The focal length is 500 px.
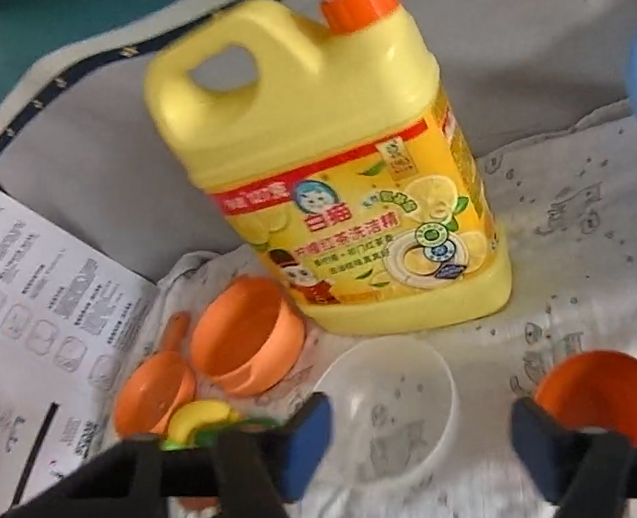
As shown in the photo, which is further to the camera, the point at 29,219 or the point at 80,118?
the point at 29,219

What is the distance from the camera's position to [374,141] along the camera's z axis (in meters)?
0.230

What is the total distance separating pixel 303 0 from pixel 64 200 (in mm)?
419

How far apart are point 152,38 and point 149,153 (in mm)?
121

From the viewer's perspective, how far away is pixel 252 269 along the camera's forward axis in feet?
1.530

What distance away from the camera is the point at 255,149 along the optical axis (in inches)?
9.79

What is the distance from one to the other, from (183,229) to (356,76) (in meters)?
0.397

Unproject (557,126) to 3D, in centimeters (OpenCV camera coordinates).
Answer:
(17.8, -10.4, 34.2)

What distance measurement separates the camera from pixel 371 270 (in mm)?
292

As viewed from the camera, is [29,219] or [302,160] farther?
[29,219]

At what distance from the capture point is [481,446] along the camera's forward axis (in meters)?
0.249

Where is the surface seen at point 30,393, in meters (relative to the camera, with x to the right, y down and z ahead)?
(-0.340, 0.145, 0.493)

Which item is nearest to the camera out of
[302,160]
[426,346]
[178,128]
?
[302,160]

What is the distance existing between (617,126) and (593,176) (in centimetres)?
4.4

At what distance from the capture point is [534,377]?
0.838 feet

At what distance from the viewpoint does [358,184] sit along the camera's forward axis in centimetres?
24.9

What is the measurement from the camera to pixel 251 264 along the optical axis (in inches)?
18.69

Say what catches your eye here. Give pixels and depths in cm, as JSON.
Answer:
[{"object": "small orange bowl", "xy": [603, 397], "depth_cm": 21.2}]
